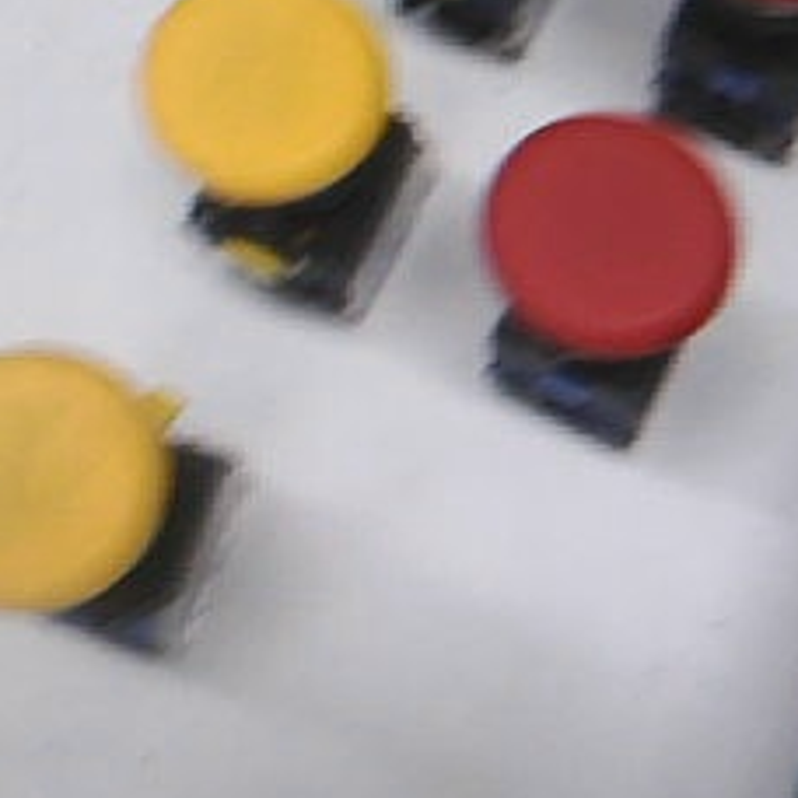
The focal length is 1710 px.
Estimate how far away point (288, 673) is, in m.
0.30
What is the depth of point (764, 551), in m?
0.31
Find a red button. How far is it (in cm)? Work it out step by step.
Position in the image: (607, 229)
Edges: (484, 238), (733, 238)
Size in pixels = 733 - 484 = 249 px
Physical size ≈ 3.6 cm
Depth = focal length * physical size / size in pixels = 1710 * 3.6 / 249 = 24.7 cm
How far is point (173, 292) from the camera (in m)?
0.32
